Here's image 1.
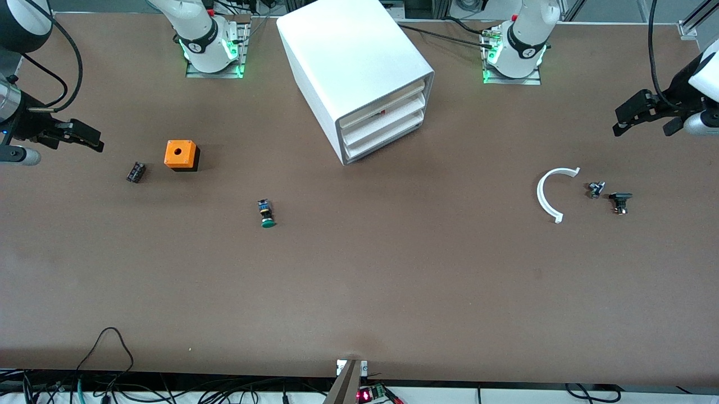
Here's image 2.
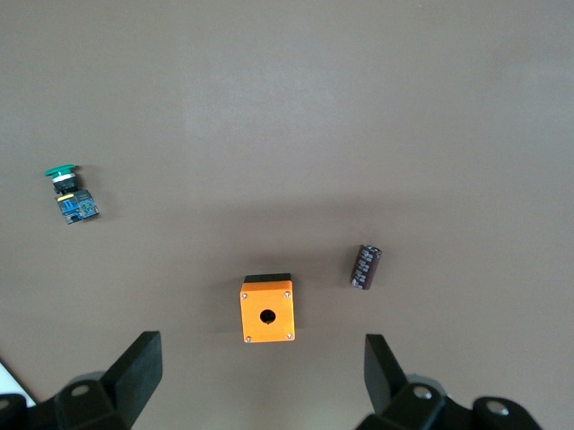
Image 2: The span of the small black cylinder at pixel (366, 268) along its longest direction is 2.6 in.
